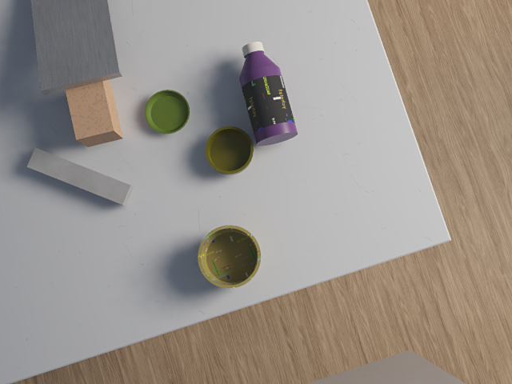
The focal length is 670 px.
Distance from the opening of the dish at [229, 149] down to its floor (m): 0.02
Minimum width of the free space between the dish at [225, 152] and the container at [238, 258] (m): 0.07
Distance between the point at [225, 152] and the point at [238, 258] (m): 0.15
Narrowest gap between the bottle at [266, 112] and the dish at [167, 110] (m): 0.08
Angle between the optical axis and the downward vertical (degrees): 7
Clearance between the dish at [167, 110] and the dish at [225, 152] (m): 0.04
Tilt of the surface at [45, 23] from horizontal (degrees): 17
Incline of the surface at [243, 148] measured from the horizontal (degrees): 0
